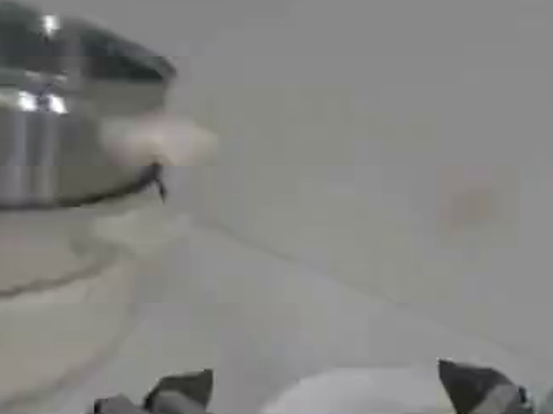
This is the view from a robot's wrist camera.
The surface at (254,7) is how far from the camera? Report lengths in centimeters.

~63.2 cm.

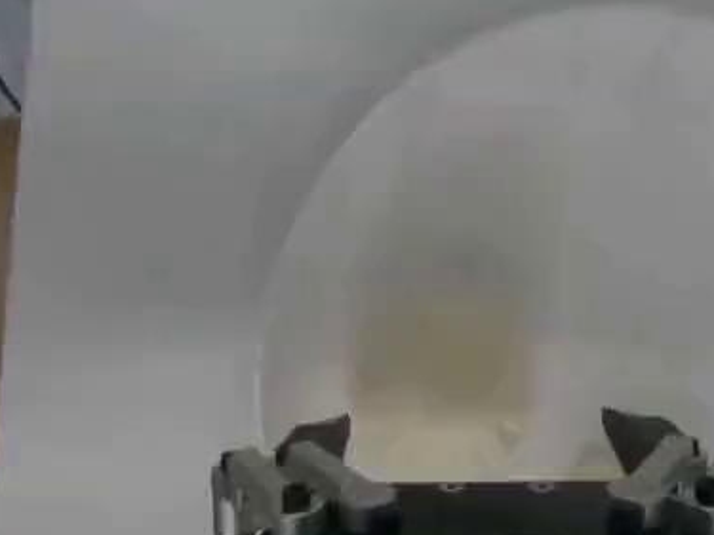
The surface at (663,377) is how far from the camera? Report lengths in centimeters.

~27.1 cm.

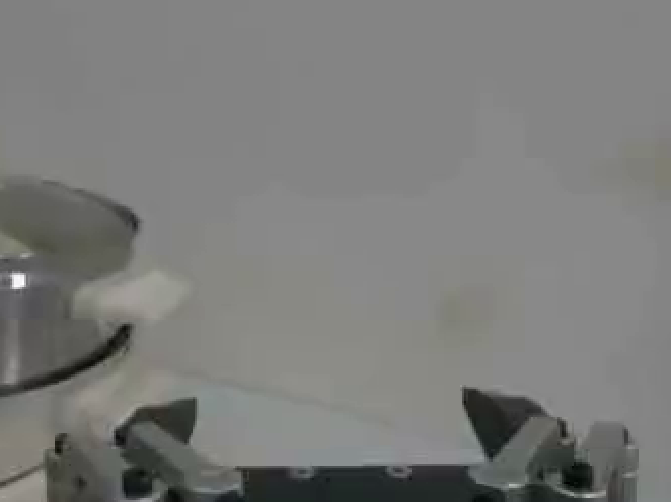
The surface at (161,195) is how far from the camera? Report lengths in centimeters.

~70.9 cm.

